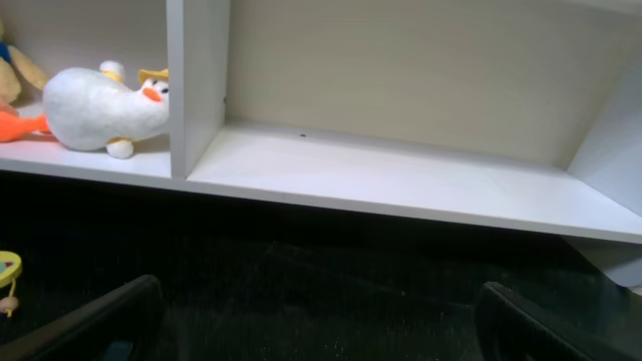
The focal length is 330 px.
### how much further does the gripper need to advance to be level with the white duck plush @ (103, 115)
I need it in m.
0.210

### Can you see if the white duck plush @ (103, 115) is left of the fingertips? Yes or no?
yes

